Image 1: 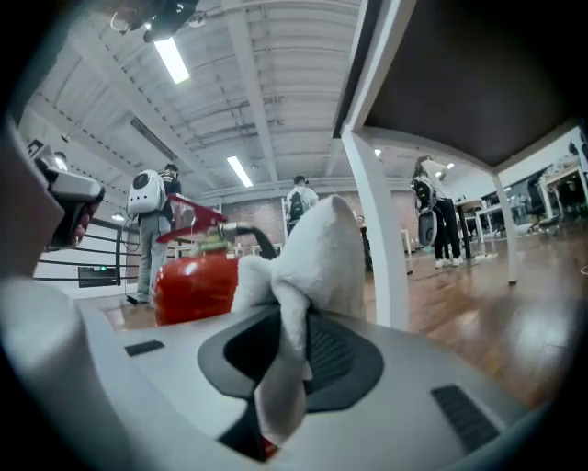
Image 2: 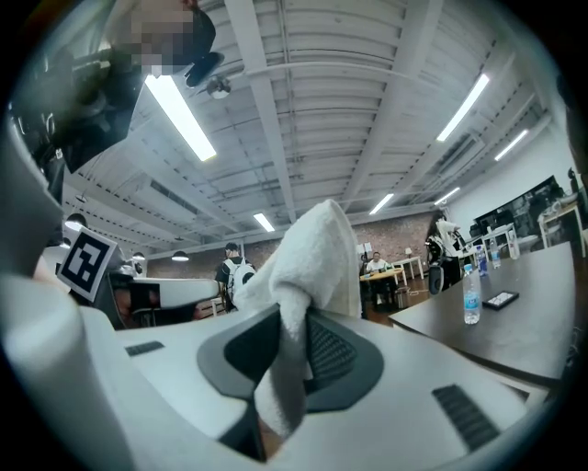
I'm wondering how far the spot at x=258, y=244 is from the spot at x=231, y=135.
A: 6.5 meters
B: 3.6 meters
B: 3.6 meters
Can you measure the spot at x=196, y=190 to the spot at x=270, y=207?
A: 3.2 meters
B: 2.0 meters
B: 2.0 meters
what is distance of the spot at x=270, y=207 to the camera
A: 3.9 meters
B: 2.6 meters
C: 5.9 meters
A: 3.9 meters
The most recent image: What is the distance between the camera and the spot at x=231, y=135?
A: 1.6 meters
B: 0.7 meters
A: 1.6 meters
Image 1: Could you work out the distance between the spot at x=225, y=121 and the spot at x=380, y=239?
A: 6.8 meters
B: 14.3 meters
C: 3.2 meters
C: 3.2 meters
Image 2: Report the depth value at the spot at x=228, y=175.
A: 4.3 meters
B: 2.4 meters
B: 2.4 meters
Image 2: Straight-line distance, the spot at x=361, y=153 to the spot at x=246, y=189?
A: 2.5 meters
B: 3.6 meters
A: 2.5 meters
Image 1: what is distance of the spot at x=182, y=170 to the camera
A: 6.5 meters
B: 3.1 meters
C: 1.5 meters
B: 3.1 meters
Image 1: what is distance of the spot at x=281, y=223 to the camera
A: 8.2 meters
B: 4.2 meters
B: 4.2 meters
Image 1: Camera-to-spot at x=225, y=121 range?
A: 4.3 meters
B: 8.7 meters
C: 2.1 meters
C: 2.1 meters
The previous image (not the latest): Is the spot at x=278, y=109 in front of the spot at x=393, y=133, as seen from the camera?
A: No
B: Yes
A: No
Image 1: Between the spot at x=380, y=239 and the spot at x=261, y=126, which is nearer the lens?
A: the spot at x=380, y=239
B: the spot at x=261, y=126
A: the spot at x=380, y=239
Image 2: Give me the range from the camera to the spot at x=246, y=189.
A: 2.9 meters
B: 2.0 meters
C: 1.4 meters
A: 2.9 meters
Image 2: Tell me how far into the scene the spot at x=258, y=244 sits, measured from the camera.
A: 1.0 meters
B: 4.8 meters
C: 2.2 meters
B: 4.8 meters
